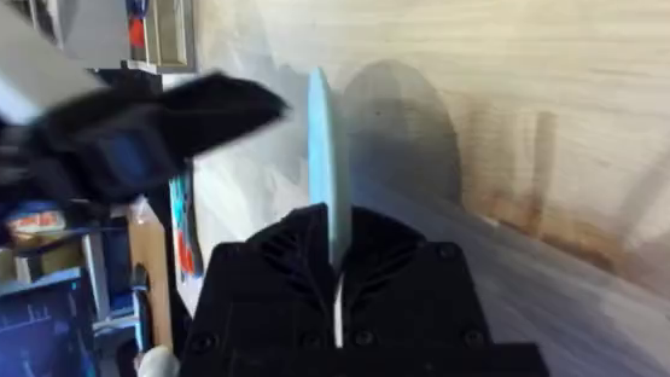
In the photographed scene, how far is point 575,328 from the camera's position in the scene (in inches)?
6.15

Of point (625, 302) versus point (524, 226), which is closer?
point (625, 302)

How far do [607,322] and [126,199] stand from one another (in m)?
0.23

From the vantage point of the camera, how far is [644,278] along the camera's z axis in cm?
13.5

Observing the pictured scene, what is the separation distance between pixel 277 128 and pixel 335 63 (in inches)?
3.70

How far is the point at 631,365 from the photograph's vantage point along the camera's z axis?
5.58 inches

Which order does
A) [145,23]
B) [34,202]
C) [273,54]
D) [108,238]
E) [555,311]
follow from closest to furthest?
1. [555,311]
2. [34,202]
3. [273,54]
4. [145,23]
5. [108,238]

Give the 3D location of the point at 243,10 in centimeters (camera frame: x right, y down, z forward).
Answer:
(-7.5, -14.6, 35.8)

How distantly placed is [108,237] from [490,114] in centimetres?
224.0

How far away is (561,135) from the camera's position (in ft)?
0.49

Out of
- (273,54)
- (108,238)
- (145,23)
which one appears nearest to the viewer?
(273,54)

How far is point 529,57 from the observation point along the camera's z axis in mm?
156

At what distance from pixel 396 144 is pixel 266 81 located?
158mm

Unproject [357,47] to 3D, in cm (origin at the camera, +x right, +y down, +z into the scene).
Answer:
(1.2, -7.6, 23.8)

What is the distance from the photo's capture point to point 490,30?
0.17m

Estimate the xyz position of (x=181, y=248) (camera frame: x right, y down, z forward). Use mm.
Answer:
(-218, 85, 627)

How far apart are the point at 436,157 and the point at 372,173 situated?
0.162 ft

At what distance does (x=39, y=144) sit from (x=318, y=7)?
17.1 centimetres

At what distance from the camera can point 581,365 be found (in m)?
0.16

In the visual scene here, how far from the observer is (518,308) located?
17.5 centimetres

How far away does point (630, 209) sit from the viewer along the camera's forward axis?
0.14m

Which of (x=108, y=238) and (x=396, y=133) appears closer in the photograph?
(x=396, y=133)

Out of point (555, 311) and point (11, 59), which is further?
point (11, 59)
